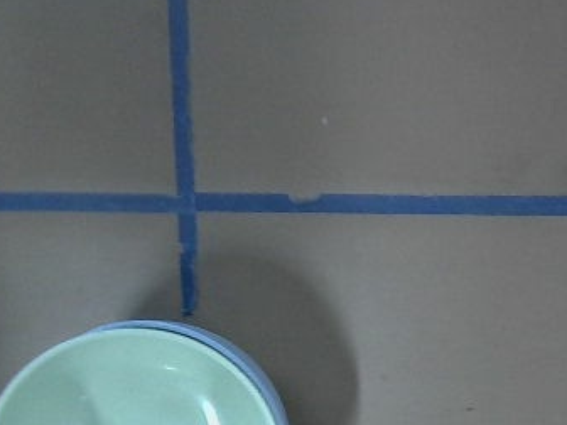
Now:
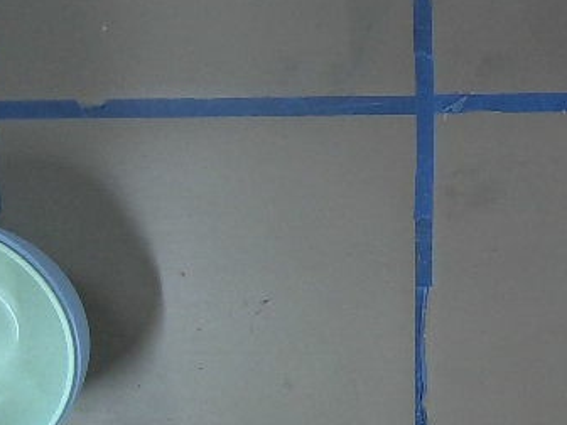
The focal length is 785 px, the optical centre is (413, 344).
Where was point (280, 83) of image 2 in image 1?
[508, 181]
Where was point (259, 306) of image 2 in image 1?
[462, 414]
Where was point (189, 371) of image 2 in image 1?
out of view
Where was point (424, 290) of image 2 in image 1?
out of view
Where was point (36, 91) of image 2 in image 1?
[245, 183]
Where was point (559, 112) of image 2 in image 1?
out of view
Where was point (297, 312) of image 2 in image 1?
[504, 423]
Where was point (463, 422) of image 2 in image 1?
out of view
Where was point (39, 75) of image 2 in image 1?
[250, 166]
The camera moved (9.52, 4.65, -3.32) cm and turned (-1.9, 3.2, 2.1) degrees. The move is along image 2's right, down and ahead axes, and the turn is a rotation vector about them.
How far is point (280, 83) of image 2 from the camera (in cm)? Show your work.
In image 1: (508, 181)
Lens distortion: small
Without the rotation = (508, 181) rotated by (1.9, -3.2, -2.1) degrees = (458, 152)
Parallax in x = 458 - 280 = 178 px
Pixels from centre = 458 - 413 = 45 px
Depth = (focal length × move right - pixels from centre × move ahead) / parallax = (785 × 9.52 - 45 × (-3.32)) / 178 = (7473.2 - (-149.4)) / 178 = 7622.6 / 178 = 42.8 cm
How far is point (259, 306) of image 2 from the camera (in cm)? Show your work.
In image 1: (462, 414)
Lens distortion: small
Without the rotation = (462, 414) rotated by (1.9, -3.2, -2.1) degrees = (420, 387)
Parallax in x = 420 - 259 = 161 px
Pixels from centre = 420 - 413 = 7 px
Depth = (focal length × move right - pixels from centre × move ahead) / parallax = (785 × 9.52 - 7 × (-3.32)) / 161 = (7473.2 - (-23.24)) / 161 = 7496.44 / 161 = 46.6 cm
